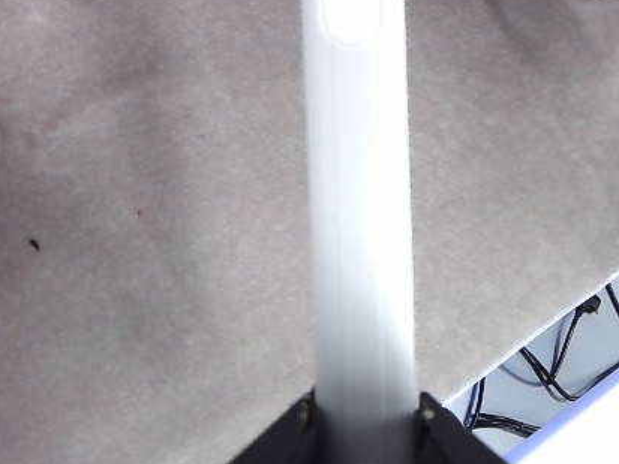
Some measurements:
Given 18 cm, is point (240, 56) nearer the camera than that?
No
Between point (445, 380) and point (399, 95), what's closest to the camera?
Point (399, 95)
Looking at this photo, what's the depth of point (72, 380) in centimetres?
About 27.4 cm
